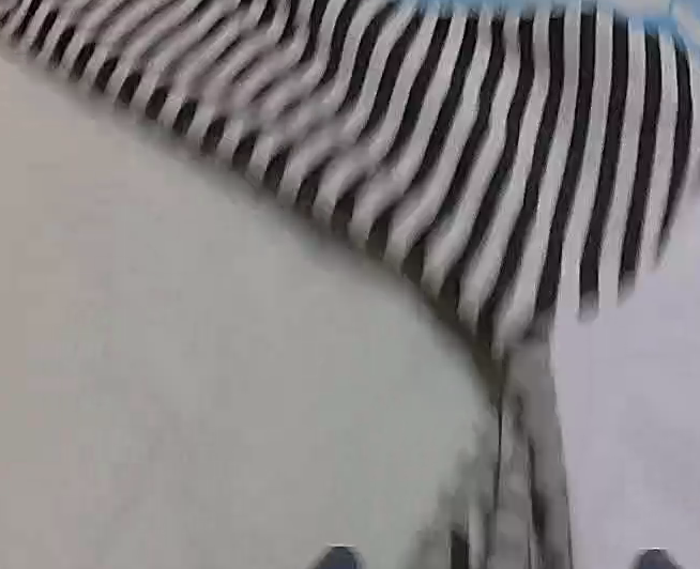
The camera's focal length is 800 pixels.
> Where along the depth axis is the bedsheet at (43, 354), counting from the camera?
26.0 cm.
> Camera-to-point (65, 552) range?
21.9 cm.
> Estimate how far the striped sleeve at (439, 129) lies from the bedsheet at (43, 354) in the physical scene.
19.4 cm.
> Has the striped sleeve at (439, 129) got more than 80 cm of space between it and the camera? Reply YES or NO.
NO.
> If you stretched a string from point (470, 344) straight to point (417, 551), how long would it be?
8.2 cm.
> Compute the depth of point (181, 107) in camera coordinates.
34.3 cm.
